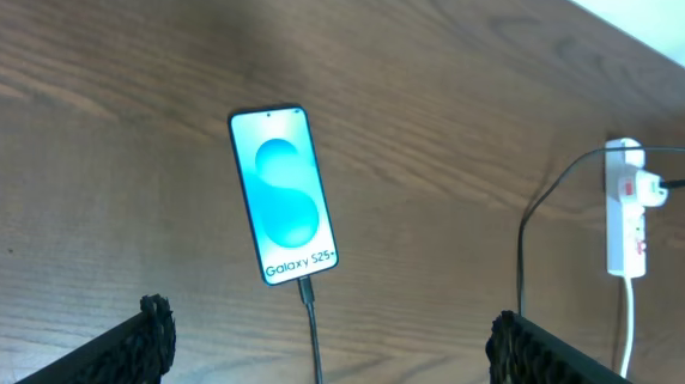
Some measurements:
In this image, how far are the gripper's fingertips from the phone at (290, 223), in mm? approx. 263 millimeters
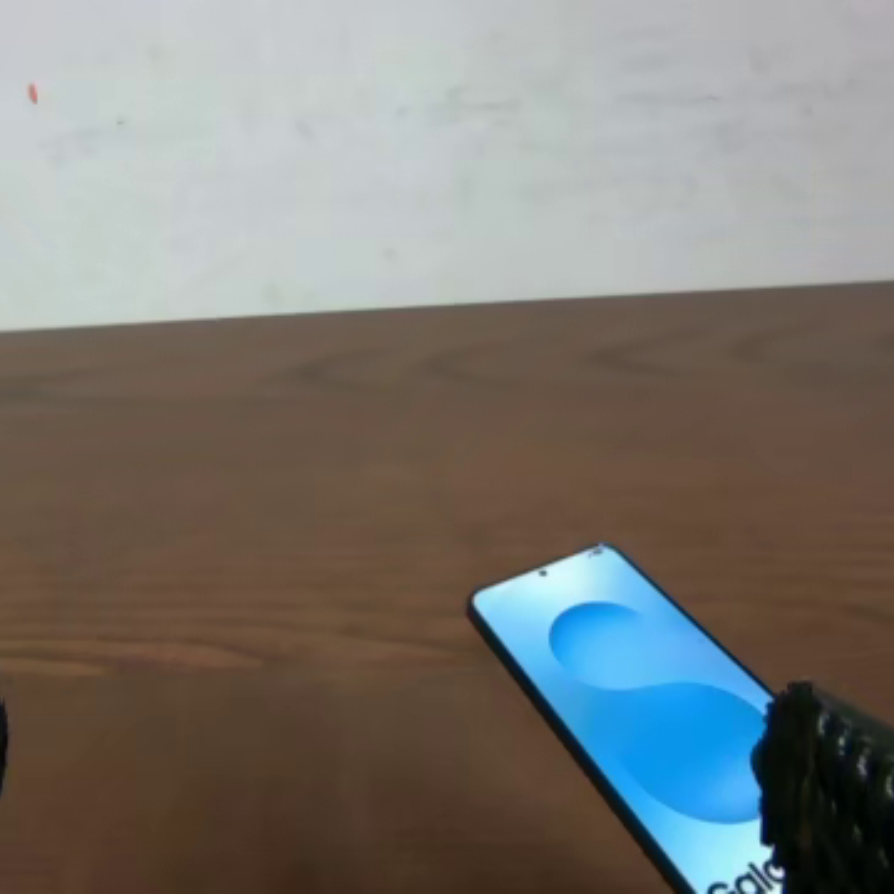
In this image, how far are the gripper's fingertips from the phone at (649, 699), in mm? approx. 221 millimeters
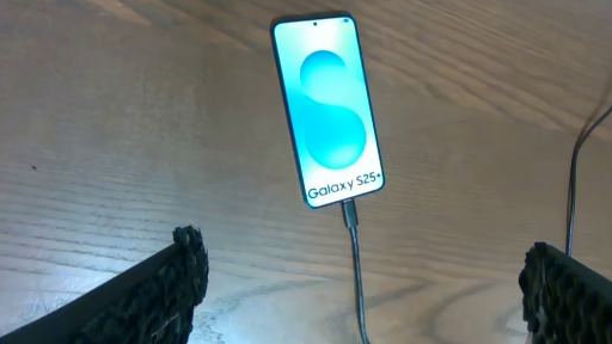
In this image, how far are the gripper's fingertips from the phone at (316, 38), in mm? approx. 258 millimeters
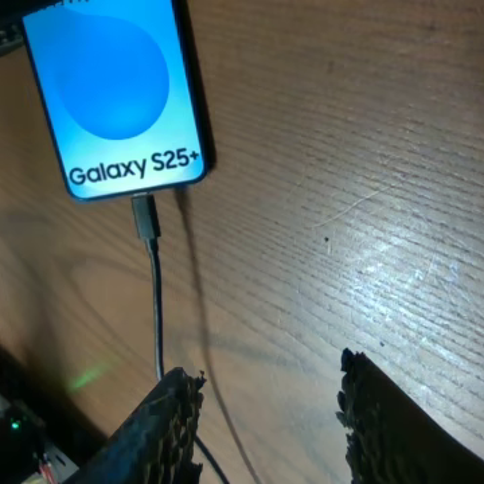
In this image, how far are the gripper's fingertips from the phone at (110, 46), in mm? approx. 177 millimeters
